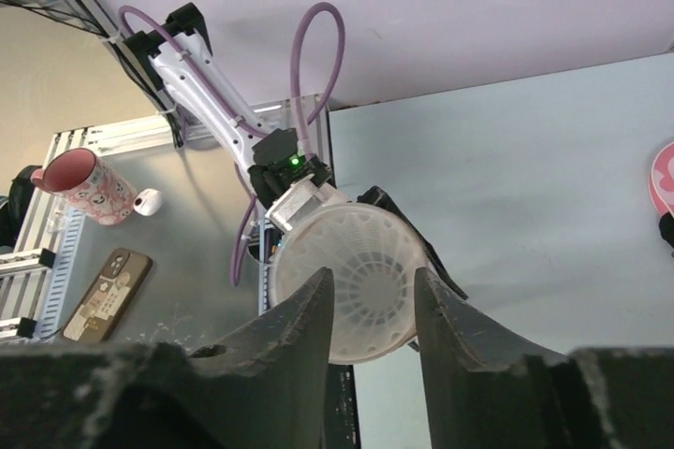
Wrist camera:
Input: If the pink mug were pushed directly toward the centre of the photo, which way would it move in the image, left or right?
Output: right
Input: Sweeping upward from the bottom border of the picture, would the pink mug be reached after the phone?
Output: yes
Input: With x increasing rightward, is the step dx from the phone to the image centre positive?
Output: yes
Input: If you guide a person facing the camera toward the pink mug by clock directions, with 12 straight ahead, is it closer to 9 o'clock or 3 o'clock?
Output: 3 o'clock
